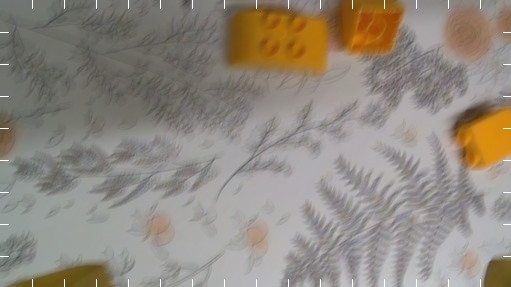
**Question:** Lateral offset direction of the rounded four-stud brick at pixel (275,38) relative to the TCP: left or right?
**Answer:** left

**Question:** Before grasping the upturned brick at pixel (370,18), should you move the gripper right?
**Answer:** Yes

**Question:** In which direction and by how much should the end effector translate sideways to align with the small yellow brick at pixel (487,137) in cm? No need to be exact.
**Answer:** 13 right

